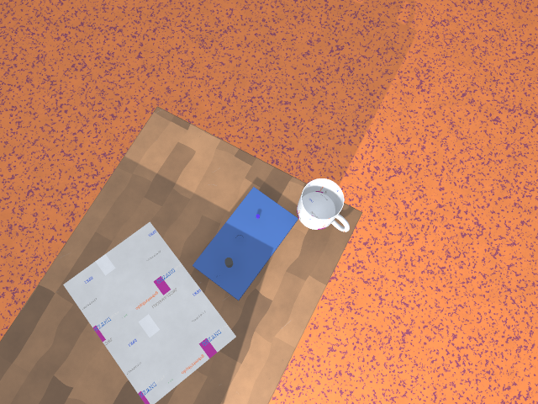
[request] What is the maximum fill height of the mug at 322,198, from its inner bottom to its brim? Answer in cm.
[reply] ~8.8 cm
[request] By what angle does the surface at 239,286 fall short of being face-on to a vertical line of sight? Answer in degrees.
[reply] ~0°
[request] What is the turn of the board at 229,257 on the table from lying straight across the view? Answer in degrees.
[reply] ~54°
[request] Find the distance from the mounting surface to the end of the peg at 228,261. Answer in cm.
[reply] ~3.4 cm
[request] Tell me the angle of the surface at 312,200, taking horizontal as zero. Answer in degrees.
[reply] ~0°
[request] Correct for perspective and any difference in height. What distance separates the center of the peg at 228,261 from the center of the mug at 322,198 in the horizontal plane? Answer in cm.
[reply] ~21.7 cm
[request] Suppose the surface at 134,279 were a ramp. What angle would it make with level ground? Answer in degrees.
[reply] ~0°
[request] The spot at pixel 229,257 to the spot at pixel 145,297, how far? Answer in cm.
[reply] ~18.5 cm
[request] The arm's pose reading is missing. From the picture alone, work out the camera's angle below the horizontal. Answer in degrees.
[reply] ~74°
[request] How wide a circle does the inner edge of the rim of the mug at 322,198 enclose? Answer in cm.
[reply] ~8.2 cm
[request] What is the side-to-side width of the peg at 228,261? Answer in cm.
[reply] ~1.5 cm
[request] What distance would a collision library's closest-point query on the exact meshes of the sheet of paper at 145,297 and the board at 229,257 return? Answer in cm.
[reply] ~1.5 cm
